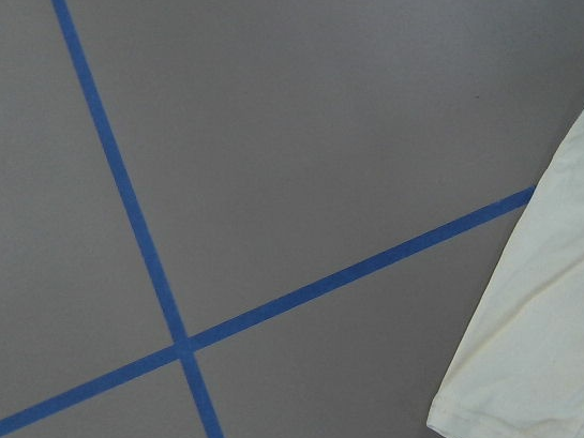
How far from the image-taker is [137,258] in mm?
346

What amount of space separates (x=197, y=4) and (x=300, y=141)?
5.29 inches

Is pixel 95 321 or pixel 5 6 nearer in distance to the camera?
pixel 95 321

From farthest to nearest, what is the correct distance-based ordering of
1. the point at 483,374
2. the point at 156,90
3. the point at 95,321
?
1. the point at 156,90
2. the point at 95,321
3. the point at 483,374

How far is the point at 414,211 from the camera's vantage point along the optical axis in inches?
13.53

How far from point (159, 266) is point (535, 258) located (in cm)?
25.5

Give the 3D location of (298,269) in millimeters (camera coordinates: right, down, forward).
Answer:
(4, 34, 340)

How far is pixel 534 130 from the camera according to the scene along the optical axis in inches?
13.80

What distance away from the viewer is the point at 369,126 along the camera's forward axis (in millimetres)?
356

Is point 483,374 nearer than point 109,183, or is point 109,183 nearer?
point 483,374

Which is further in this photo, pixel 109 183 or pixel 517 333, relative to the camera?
pixel 109 183

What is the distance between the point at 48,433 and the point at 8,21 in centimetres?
30.0

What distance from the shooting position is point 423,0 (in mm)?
372

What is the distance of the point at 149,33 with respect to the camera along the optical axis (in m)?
0.38

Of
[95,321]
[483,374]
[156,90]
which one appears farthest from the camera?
[156,90]

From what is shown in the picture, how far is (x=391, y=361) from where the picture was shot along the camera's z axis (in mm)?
326

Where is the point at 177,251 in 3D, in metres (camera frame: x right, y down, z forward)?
(-0.079, 0.022, 0.346)

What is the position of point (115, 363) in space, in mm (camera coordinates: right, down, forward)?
(-117, 96, 334)

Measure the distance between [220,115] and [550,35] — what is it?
252 millimetres

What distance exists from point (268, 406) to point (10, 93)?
29.1 centimetres

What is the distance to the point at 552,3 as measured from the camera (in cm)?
36.8

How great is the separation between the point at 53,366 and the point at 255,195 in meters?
0.18

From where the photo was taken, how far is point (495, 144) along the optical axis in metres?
0.35
